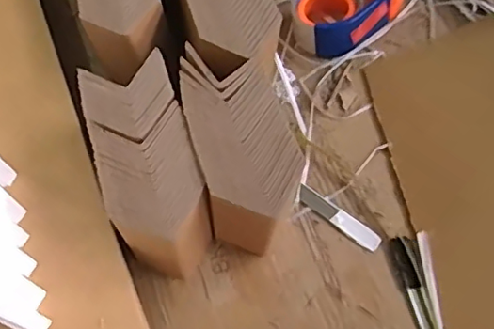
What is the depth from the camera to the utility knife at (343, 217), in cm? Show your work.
Edges: (299, 189), (378, 247)
Real size parallel to the image plane: about 10.7 cm
Size in the image = sqrt((378 - 299)^2 + (247 - 189)^2) = 98 px
Focal length: about 570 px
Depth = focal length * real size / size in the image = 570 * 10.7 / 98 = 62.2 cm
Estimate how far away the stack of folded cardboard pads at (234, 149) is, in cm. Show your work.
Edges: (193, 47), (246, 250)
Real size parallel to the image plane: about 21.3 cm
Size in the image = sqrt((246 - 193)^2 + (250 - 47)^2) = 210 px
Depth = focal length * real size / size in the image = 570 * 21.3 / 210 = 57.8 cm
